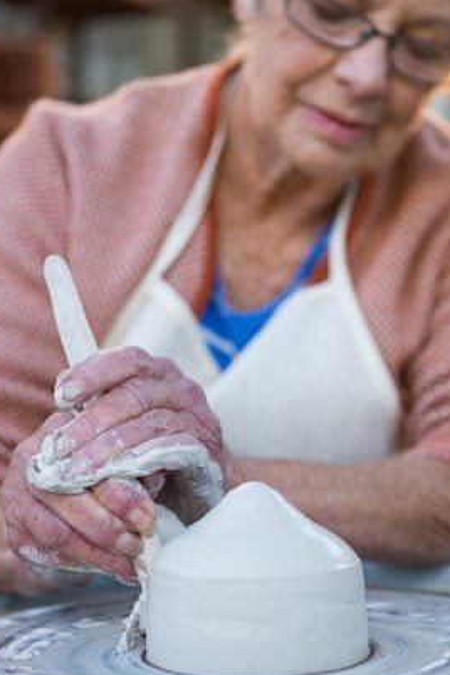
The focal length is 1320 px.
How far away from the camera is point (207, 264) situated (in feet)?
5.07

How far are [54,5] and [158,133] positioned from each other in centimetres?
375

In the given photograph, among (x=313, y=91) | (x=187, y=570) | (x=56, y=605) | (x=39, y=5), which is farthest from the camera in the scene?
(x=39, y=5)

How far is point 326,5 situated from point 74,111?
380 mm

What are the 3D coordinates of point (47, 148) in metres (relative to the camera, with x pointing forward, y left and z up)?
(1.55, 0.21, 0.22)

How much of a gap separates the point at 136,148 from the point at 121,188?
7cm

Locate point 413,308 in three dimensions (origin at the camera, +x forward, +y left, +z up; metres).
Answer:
(1.54, -0.22, 0.03)

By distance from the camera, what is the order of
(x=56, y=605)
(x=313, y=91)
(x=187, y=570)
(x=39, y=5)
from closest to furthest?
(x=187, y=570) → (x=56, y=605) → (x=313, y=91) → (x=39, y=5)

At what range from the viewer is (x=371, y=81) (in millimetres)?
1408

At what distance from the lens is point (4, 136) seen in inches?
156

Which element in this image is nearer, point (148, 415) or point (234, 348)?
point (148, 415)

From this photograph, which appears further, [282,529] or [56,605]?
[56,605]

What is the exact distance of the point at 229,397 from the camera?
4.97ft

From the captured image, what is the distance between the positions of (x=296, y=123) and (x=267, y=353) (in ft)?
0.87

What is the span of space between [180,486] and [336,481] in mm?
308

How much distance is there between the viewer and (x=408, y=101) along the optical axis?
1.49 metres

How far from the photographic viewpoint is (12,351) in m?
1.43

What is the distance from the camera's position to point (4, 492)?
105 centimetres

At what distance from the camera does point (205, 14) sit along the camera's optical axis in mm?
5256

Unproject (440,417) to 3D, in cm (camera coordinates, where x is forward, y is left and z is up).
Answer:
(145, -24, -9)

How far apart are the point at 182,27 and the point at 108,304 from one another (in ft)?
11.8

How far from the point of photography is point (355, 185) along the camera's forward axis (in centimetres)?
162

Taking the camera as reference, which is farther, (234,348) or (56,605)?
(234,348)
